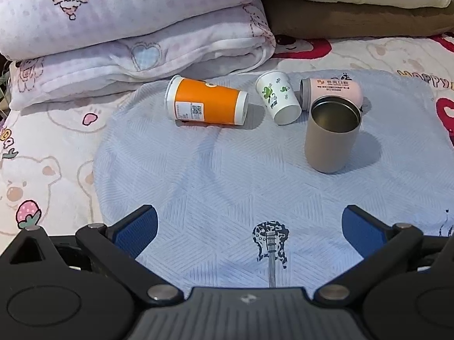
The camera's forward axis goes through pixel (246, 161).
What is the position of the orange cup in cm, measured from the camera along the axes x right, y forward, z up?

(-9.7, 49.2, 6.9)

